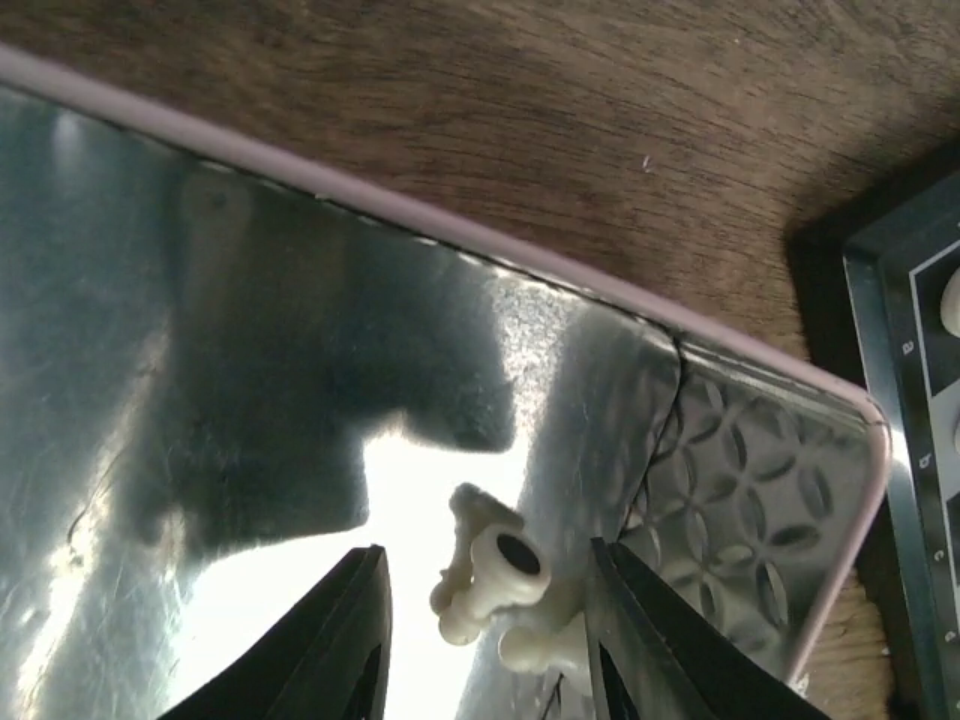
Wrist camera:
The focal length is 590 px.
Input: How far left or right of the fingertips is the white pawn at pixel column 512, row 570, in centimeters?
Output: 0.4 centimetres right
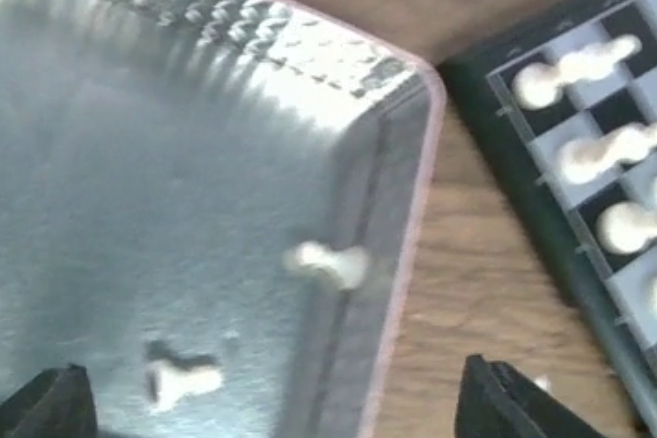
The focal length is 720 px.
Input: How far left or right of the fingertips is the cream-white pawn at pixel column 538, row 87, in centimeters?
Output: 10.7 centimetres right
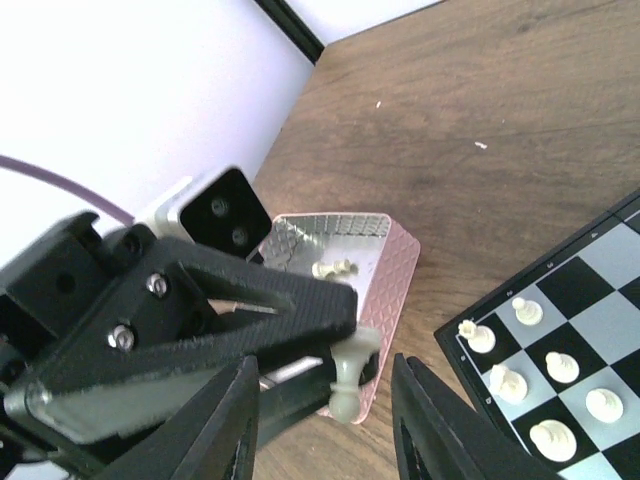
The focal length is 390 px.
Input: How far left or right of the fingertips is the small cream-white pawn at pixel column 563, row 369, in centimeters?
Output: 13.5 centimetres right
